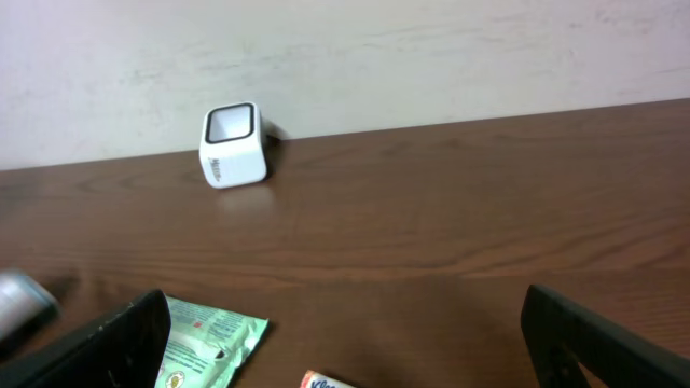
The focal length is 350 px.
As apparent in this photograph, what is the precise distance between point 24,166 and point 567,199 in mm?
950

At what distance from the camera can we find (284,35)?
1.742 feet

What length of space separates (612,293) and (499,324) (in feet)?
0.305

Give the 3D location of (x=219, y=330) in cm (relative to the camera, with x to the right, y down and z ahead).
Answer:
(-9.3, 10.5, 26.5)

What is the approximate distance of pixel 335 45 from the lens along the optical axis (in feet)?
1.745

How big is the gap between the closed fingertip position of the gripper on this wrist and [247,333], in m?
0.199

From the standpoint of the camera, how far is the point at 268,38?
0.535 metres

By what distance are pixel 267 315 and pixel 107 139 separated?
0.558 meters

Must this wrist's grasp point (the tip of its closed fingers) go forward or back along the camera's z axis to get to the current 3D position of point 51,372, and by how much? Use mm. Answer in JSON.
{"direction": "back", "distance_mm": 36}

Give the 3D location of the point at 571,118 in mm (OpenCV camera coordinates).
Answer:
(348, -113, 525)

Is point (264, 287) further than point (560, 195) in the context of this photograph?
No

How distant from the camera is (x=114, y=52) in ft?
1.865

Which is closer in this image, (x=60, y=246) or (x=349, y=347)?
(x=349, y=347)

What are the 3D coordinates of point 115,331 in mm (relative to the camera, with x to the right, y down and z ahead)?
(-48, 29, 73)

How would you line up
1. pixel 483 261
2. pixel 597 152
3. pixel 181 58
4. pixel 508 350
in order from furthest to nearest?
pixel 181 58, pixel 597 152, pixel 483 261, pixel 508 350

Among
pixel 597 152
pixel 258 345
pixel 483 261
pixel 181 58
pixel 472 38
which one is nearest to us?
pixel 258 345

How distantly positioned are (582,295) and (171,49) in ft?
2.050

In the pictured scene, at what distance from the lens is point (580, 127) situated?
1.622 ft

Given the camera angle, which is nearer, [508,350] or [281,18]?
[508,350]

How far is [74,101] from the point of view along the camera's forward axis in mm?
620

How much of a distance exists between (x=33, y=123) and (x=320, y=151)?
0.559 metres

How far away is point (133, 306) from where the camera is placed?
82mm

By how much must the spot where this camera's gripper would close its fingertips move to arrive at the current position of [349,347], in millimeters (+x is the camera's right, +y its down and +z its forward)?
(6, 82, 167)

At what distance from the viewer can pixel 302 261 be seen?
0.351m

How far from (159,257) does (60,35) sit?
447 mm

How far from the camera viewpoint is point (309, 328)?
28.2 centimetres

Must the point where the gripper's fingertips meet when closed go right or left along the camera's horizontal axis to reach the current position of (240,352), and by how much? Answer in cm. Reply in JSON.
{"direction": "left", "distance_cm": 7.3}
